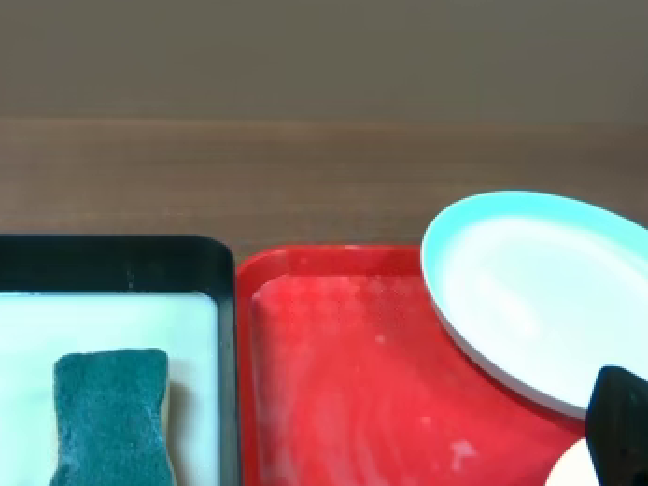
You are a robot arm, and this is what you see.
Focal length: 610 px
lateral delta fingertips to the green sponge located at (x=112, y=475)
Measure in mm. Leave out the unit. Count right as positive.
-67

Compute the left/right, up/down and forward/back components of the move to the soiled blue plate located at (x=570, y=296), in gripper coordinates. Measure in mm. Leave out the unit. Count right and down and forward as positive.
[183, 162, 248]

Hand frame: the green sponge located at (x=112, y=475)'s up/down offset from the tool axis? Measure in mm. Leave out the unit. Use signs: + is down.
133

